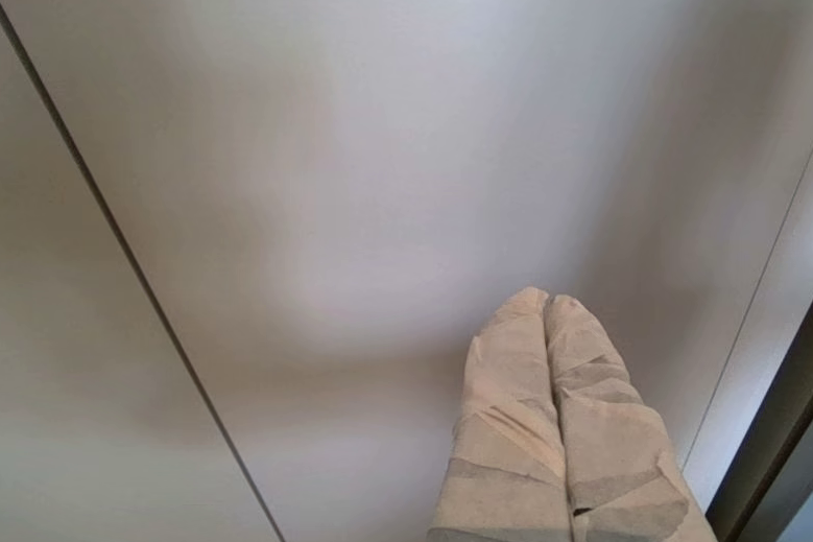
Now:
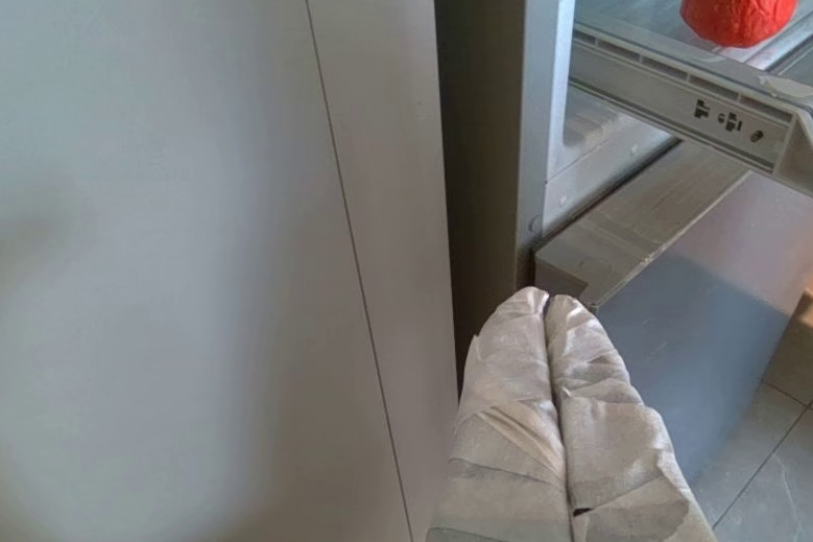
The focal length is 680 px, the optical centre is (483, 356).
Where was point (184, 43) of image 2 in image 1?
out of view
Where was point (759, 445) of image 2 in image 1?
out of view
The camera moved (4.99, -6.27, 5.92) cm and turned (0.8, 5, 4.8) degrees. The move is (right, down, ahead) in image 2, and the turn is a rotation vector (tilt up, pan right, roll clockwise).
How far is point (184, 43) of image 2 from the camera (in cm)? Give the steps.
Same point in image 1: out of view, so can't triangulate
Depth ≈ 21.4 cm
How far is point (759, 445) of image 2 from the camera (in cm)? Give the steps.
Same point in image 1: out of view, so can't triangulate
Depth ≈ 127.9 cm
